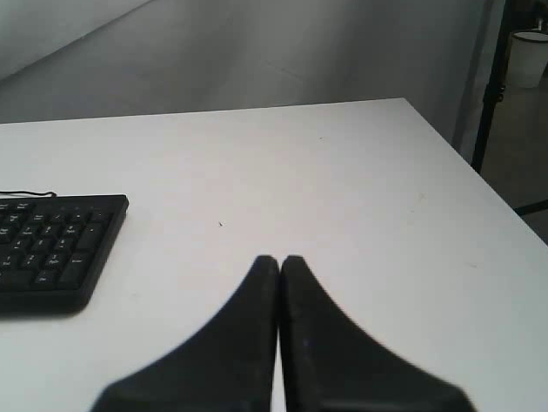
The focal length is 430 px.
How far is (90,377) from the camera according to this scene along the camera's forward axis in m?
0.298

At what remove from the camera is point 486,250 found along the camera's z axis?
0.392m

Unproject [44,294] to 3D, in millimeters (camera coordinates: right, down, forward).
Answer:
(-175, 68, 334)

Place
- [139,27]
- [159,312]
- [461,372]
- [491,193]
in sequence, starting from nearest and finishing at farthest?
[461,372] < [159,312] < [491,193] < [139,27]

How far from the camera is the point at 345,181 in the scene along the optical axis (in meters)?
0.493

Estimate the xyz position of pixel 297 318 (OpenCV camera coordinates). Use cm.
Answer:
(0.4, 2.1, 8.3)

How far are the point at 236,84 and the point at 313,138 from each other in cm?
36.4

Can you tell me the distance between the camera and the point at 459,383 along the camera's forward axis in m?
0.287

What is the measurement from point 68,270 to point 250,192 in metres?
0.202

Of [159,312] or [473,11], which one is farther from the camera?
[473,11]

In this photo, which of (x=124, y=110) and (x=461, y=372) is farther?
(x=124, y=110)

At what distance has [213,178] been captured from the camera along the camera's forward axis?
508 mm

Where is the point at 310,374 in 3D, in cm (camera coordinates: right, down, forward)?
(0.5, 2.3, 6.1)

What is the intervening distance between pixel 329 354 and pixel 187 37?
2.802 ft

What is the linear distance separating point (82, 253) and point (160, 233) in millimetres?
77

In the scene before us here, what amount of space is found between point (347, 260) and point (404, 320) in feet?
0.246

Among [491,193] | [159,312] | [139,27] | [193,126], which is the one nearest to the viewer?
[159,312]

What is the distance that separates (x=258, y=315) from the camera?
3.28 inches

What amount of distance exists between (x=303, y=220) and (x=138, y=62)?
1.922 ft

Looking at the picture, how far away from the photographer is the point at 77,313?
0.344 meters

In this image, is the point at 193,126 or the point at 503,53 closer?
the point at 193,126

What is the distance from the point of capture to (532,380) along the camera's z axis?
0.288m

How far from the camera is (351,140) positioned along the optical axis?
580 mm
